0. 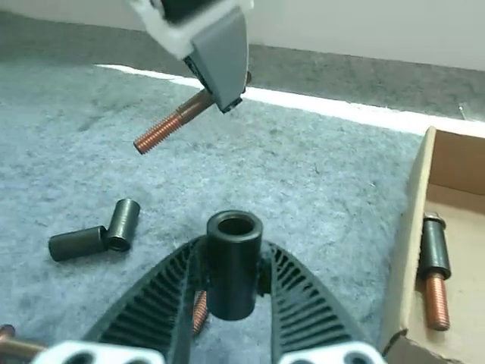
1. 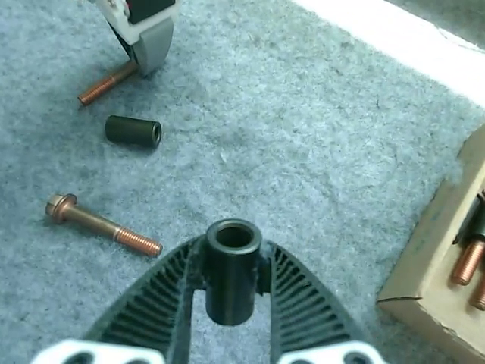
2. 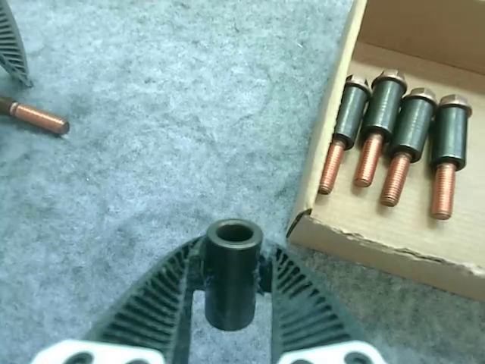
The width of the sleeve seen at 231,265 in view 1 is 2.0 cm.
